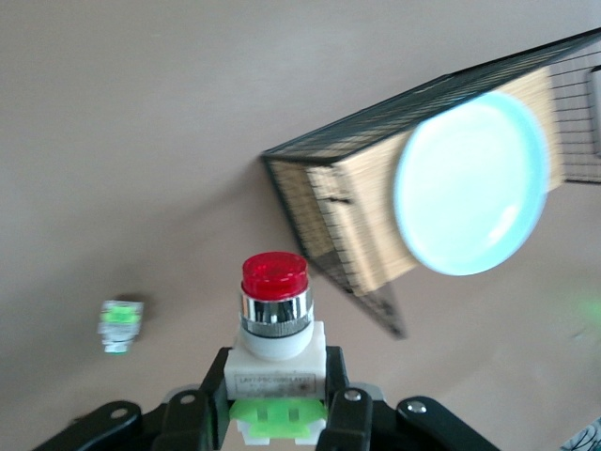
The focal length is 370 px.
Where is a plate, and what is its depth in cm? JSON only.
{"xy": [472, 176], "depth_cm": 38.1}
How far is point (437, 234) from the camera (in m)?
0.382
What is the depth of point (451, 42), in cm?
51.9
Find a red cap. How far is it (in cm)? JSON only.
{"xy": [274, 276], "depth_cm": 13.6}
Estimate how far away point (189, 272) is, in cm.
47.0
